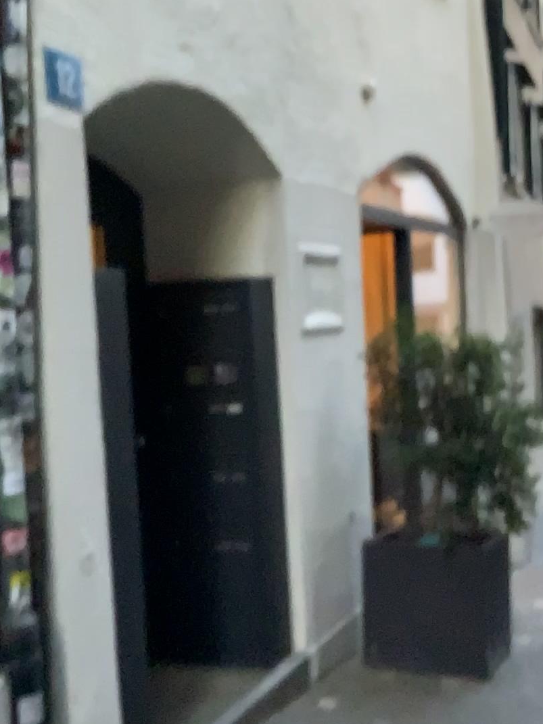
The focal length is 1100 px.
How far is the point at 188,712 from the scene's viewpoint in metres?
4.20

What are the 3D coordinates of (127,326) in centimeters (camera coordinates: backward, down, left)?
(-484, -15, 63)

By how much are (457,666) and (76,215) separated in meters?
2.89

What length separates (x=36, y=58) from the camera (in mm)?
3117

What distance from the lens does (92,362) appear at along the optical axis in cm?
329

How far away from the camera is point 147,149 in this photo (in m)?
4.53

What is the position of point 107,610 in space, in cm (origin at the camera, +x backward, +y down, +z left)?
(-340, 77, 51)

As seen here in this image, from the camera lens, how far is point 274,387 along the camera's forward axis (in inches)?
189

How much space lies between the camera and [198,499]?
15.5 ft

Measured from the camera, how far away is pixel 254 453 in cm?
476

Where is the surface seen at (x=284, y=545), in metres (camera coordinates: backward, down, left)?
(-4.83, 0.81, -0.06)

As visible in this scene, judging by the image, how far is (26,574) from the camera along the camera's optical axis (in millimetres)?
3033

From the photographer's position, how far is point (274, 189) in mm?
4797
